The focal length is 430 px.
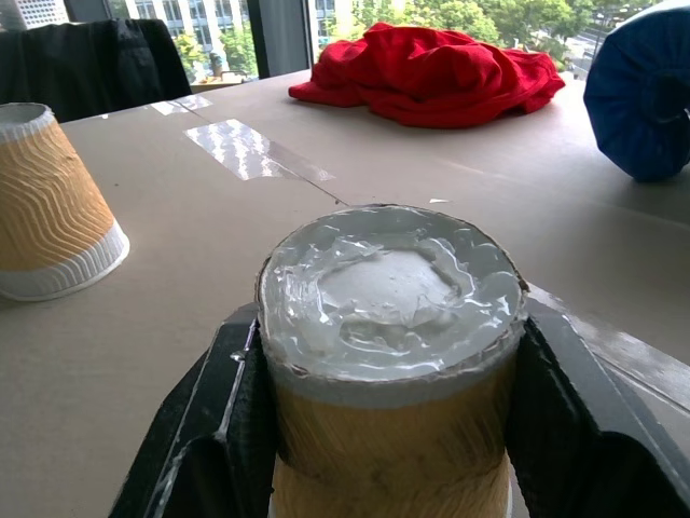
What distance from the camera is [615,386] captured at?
6.1cm

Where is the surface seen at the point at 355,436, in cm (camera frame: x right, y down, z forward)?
(0.2, 2.7, 6.5)

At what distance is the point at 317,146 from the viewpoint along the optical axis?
38.4cm

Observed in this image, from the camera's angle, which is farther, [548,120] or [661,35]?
[548,120]

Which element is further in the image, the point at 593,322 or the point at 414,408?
the point at 593,322

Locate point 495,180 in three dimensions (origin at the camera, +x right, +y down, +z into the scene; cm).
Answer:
(11.0, -5.7, 30.0)

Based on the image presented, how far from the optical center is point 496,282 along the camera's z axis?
0.077 metres

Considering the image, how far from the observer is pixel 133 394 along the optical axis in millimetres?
168

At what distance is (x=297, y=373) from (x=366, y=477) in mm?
21

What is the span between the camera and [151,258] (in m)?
0.251

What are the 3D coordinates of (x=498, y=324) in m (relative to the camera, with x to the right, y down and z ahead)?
(0.026, 0.010, 0.069)

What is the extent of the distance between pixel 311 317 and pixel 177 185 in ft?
0.989

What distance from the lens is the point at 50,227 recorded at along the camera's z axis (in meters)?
0.204

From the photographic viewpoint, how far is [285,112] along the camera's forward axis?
0.480 m

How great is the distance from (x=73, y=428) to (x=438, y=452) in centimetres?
14.9

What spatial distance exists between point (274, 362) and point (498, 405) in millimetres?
38

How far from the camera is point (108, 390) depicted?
17.1cm

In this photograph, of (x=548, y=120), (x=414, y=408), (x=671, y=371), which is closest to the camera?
(x=414, y=408)

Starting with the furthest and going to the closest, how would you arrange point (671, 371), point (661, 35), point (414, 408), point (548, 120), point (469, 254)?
point (548, 120) > point (661, 35) > point (671, 371) > point (469, 254) > point (414, 408)

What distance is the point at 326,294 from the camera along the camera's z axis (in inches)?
3.05

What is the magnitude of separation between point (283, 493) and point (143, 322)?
14.9 cm

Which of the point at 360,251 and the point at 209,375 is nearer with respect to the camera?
the point at 209,375

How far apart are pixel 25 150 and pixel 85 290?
0.076 m
